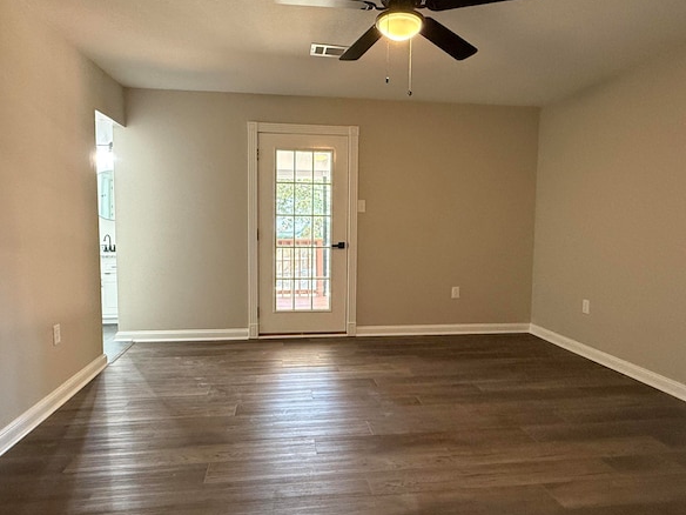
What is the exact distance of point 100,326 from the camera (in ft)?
10.7

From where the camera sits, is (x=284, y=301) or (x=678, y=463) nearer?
(x=678, y=463)

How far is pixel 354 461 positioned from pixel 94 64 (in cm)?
344

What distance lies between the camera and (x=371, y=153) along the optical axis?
4176 millimetres

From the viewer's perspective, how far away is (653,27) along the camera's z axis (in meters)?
2.55

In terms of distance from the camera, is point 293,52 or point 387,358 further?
point 387,358

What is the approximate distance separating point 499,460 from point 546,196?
10.2 feet

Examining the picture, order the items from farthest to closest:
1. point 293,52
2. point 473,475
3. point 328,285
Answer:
point 328,285
point 293,52
point 473,475

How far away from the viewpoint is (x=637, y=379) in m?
3.15

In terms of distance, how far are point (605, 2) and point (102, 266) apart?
5.07 meters

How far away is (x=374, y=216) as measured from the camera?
13.9ft

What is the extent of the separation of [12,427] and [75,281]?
3.44 feet

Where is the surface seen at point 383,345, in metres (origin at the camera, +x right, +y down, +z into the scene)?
(0.39, 0.85, 3.96)

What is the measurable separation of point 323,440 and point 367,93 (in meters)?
3.12

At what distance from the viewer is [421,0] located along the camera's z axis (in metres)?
1.98

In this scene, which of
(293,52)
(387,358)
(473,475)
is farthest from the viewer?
(387,358)

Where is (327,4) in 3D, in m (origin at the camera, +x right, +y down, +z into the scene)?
(-0.08, -1.21, 1.93)

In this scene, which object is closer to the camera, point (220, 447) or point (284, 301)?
point (220, 447)

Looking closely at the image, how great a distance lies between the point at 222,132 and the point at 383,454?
3222 millimetres

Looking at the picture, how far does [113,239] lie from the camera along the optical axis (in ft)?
16.2

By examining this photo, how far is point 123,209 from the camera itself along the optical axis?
3863 millimetres

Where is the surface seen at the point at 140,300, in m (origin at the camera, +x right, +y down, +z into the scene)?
(-1.99, 0.42, 3.95)

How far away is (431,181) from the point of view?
430 centimetres
